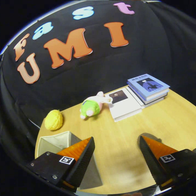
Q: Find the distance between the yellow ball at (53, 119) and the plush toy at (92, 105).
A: 0.324 m
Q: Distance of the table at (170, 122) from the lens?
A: 0.287 m
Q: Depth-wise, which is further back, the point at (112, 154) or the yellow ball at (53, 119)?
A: The yellow ball at (53, 119)
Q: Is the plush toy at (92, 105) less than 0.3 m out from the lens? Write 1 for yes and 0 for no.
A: 0
